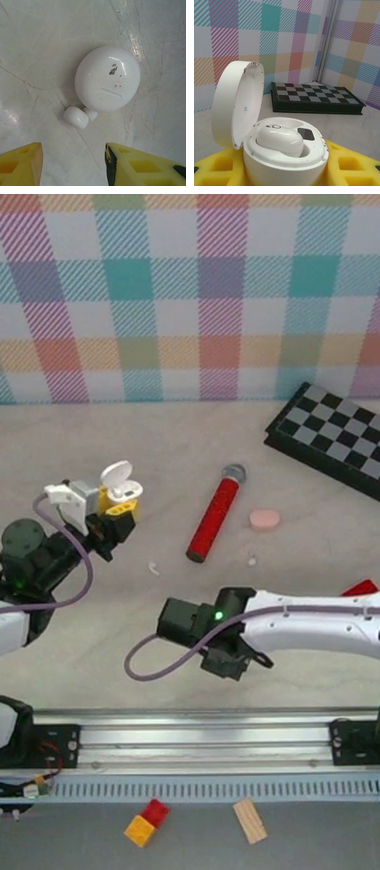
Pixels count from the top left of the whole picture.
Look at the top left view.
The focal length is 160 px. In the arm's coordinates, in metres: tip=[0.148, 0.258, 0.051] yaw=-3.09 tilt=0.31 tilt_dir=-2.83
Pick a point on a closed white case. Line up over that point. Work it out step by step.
Closed white case: at (107, 78)
Going straight down, the gripper lands at: (58, 116)
Gap right in the picture ≈ 0.030 m
Gap up in the picture ≈ 0.037 m
Picture right, in the arm's axes = (cos(yaw), sin(yaw)) = (cos(-3.09), sin(-3.09)) = (-0.999, -0.052)
Picture up, in the arm's axes = (-sin(yaw), cos(yaw)) = (0.052, -0.999)
Move = gap right × picture right + gap up × picture up = 0.030 × (-0.999, -0.052) + 0.037 × (0.052, -0.999) = (-0.028, -0.039) m
Target = tip + move = (0.148, 0.258) + (-0.028, -0.039) = (0.120, 0.219) m
Length of the move = √((-0.028)² + (-0.039)²) = 0.048 m
Already lined up (within 0.02 m)? 0.048 ≥ 0.02, so no
